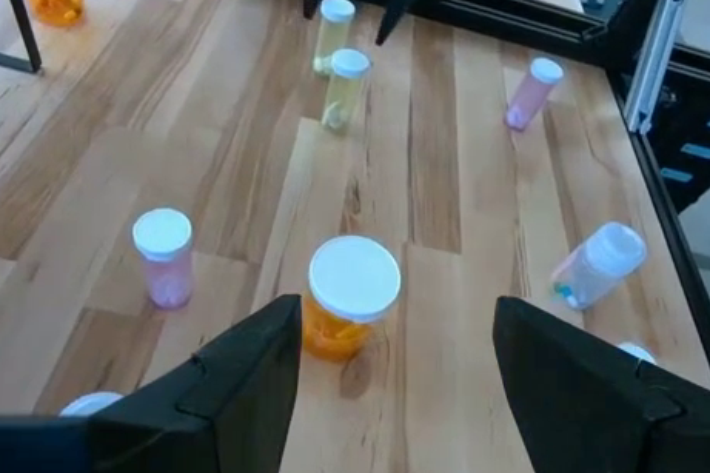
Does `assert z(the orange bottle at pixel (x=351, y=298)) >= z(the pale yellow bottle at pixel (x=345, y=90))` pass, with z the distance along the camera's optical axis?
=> no
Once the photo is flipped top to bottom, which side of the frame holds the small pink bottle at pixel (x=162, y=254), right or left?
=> left
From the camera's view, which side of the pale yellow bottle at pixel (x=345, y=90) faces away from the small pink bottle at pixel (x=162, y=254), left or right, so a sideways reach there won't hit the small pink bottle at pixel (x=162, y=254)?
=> right
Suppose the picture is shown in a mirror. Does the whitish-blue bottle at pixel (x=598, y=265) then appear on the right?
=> no
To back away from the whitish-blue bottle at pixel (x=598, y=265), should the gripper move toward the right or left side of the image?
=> left
